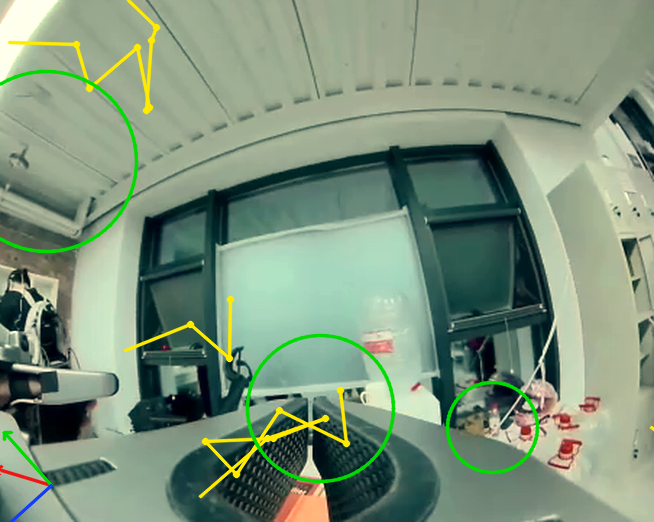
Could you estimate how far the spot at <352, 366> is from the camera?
The depth is 1.37 m.

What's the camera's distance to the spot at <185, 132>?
Its depth is about 1.53 m.

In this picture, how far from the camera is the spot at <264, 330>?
I'd estimate 1.52 m.

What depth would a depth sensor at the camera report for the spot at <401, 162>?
Approximately 1.67 m.

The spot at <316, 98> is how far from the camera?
I'd estimate 1.53 m.

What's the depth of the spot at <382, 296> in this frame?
0.92 m, roughly.

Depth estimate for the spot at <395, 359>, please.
Roughly 0.83 m from the viewpoint.

